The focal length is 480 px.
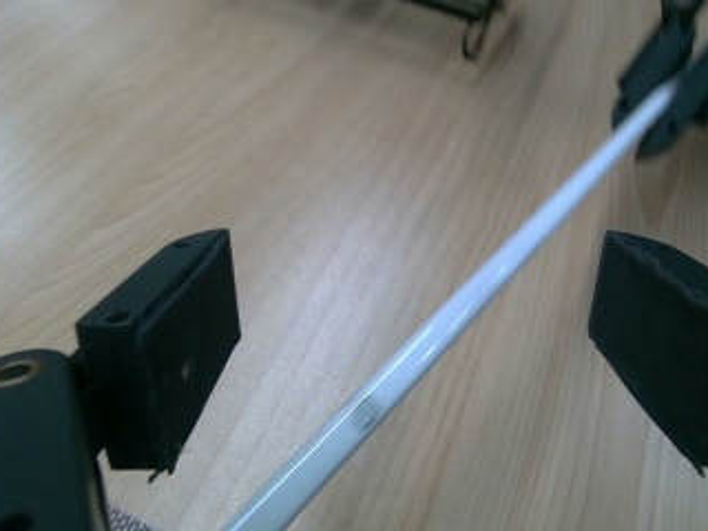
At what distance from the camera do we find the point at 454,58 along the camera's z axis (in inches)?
11.58

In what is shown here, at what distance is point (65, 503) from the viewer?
0.05m

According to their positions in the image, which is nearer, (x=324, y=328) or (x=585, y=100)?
(x=324, y=328)

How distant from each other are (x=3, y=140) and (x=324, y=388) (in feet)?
0.69

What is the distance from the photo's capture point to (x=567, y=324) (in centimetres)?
19.6

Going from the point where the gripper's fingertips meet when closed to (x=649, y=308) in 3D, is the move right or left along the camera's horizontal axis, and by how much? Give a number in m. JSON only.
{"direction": "right", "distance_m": 0.035}

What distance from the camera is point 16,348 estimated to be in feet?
0.63

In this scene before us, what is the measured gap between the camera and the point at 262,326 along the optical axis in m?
0.20

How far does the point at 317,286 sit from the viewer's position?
20.6 cm

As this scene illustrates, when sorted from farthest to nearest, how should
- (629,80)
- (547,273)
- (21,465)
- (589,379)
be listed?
(547,273), (589,379), (629,80), (21,465)

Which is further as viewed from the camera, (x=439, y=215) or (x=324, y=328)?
(x=439, y=215)

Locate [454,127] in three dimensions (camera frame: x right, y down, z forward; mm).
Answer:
(55, -76, 260)

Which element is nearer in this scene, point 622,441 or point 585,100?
point 622,441

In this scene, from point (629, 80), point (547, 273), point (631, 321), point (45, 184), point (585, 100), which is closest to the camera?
point (631, 321)

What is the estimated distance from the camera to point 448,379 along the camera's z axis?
0.602 feet

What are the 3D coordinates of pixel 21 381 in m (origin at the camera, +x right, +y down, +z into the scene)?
(-0.045, 0.016, 0.067)

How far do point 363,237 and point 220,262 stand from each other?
128mm

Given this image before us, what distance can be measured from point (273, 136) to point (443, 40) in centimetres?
13.5

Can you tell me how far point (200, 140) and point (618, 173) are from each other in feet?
0.72

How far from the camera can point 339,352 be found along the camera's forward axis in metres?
0.19

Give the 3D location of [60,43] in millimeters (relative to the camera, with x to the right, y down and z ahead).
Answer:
(-174, -133, 296)

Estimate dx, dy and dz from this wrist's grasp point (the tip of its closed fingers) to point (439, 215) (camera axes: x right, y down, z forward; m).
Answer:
(0.024, -0.026, 0.116)

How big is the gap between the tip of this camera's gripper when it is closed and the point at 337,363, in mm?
88

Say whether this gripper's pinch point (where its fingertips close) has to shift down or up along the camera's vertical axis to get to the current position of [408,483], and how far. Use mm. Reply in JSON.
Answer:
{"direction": "down", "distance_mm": 73}

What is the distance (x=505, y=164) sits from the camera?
245 millimetres

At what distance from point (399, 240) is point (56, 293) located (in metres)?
0.14

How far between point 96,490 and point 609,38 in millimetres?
368
